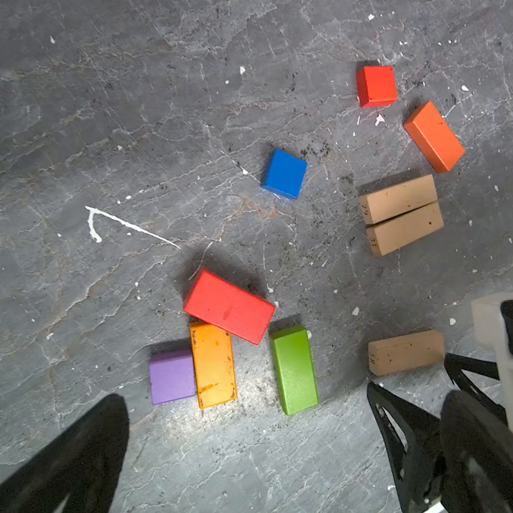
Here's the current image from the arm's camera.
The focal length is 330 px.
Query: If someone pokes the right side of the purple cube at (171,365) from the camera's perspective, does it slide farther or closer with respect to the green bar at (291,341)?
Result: farther
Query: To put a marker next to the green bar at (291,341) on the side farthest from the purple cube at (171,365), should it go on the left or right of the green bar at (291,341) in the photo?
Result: right
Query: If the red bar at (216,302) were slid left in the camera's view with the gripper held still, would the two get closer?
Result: no
